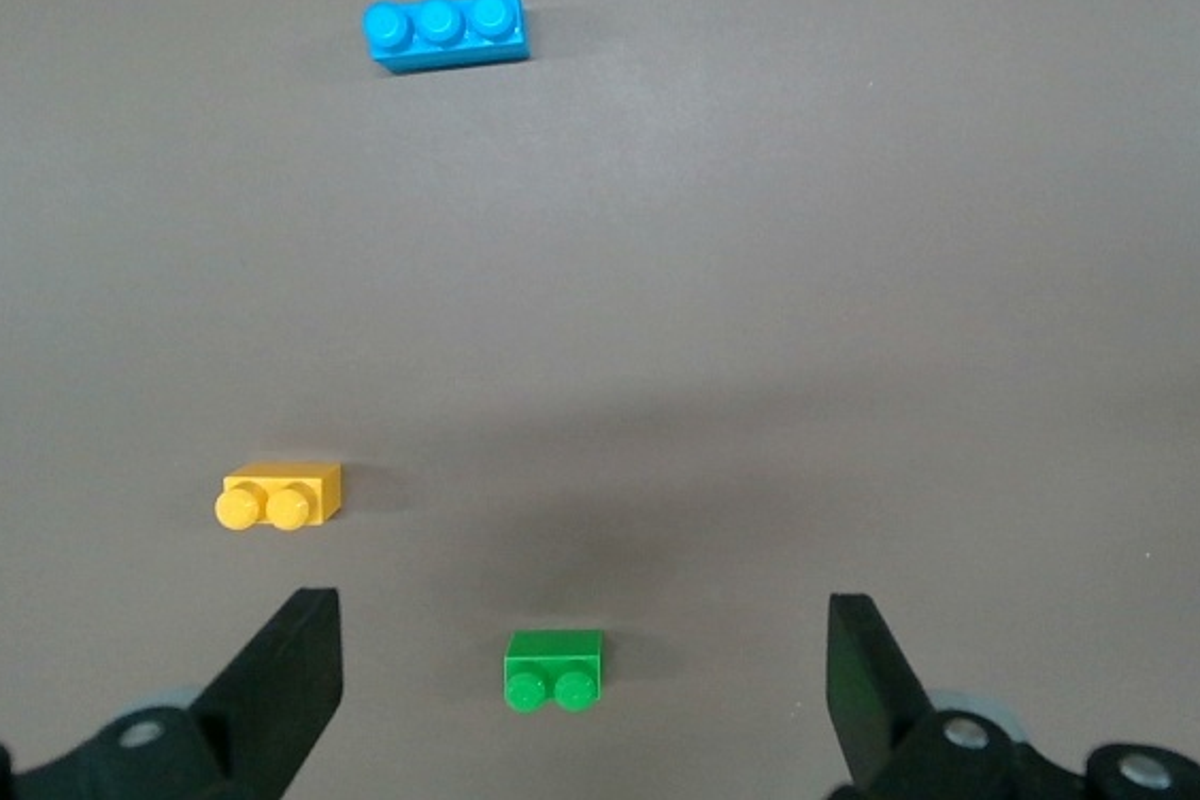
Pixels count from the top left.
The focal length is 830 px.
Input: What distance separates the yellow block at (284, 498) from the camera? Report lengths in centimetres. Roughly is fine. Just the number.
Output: 51
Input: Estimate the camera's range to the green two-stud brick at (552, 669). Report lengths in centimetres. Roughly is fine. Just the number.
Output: 53
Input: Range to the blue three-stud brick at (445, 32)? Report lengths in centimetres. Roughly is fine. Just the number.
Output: 49
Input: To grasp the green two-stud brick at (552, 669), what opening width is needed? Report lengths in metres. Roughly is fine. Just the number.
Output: 0.06
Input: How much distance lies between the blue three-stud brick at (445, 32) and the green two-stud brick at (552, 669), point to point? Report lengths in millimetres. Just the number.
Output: 404
